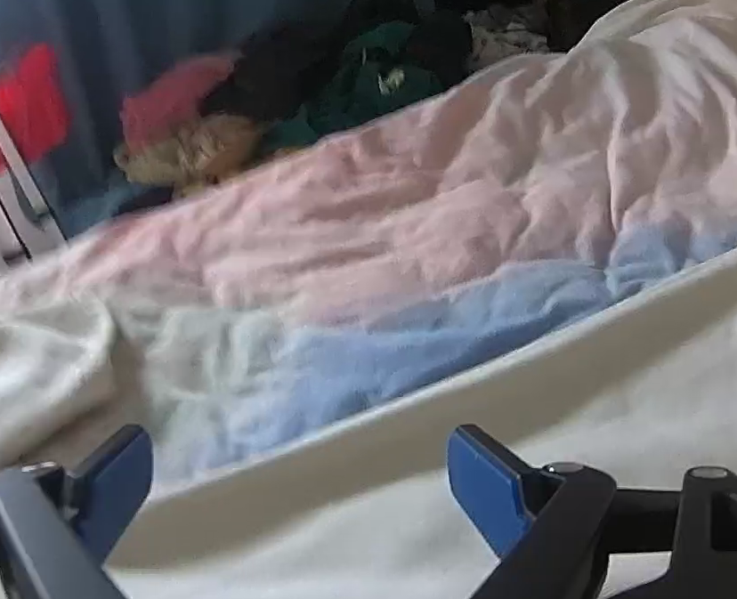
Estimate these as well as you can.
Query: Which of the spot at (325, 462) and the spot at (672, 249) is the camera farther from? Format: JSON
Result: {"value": "spot at (672, 249)"}
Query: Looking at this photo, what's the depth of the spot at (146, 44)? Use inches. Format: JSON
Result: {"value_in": 61.4}
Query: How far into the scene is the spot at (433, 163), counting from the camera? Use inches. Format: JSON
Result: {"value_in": 22.2}
